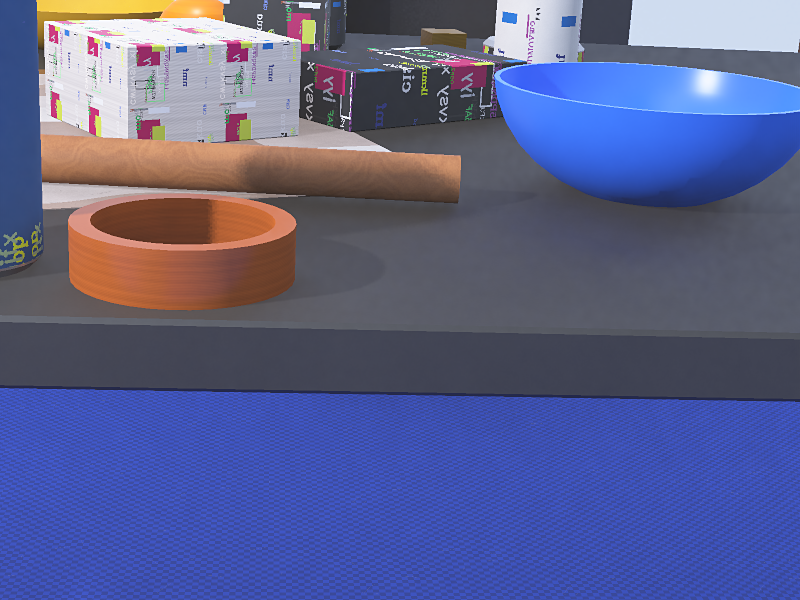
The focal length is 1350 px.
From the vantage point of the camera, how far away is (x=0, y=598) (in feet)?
5.658

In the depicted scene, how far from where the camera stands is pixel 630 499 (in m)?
2.097

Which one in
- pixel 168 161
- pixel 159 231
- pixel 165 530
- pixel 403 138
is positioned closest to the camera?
pixel 159 231

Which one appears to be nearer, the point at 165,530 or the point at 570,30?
the point at 570,30

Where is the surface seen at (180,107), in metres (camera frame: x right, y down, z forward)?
(-0.131, -0.115, 0.808)

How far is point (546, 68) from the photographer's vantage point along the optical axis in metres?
0.815

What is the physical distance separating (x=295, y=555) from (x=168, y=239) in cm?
132.9

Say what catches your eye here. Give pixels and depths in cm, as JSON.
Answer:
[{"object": "bowl", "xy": [650, 139], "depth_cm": 67.4}]

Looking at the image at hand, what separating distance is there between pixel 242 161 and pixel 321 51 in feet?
0.957

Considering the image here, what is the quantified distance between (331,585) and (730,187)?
120.4cm

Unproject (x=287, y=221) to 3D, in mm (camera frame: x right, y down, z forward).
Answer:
(-47, -33, 566)

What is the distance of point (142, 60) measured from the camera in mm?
785

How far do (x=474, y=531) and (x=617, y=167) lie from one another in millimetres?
1338

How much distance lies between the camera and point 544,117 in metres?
0.700

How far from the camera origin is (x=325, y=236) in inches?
25.12

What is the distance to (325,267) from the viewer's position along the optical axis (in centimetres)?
58.9

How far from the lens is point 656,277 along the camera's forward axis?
0.601 m

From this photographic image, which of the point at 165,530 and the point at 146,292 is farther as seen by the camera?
the point at 165,530
